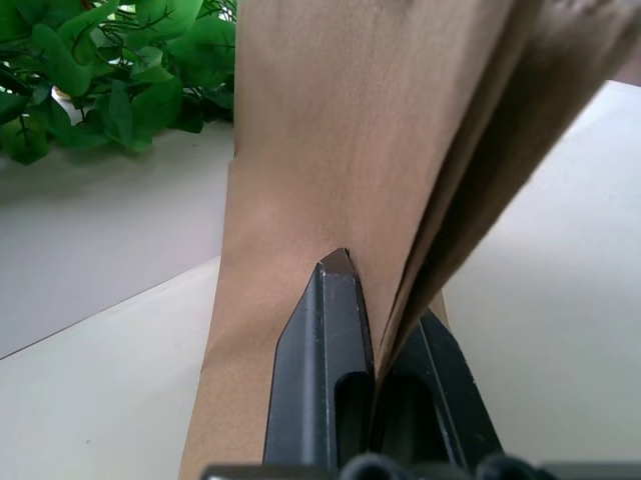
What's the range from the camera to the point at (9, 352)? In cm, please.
16.8 centimetres
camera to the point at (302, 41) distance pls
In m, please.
0.115 metres
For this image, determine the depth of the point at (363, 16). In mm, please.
85 millimetres
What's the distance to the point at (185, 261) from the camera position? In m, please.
0.208 metres
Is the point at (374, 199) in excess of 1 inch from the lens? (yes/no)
Yes
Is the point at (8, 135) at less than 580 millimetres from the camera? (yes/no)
Yes
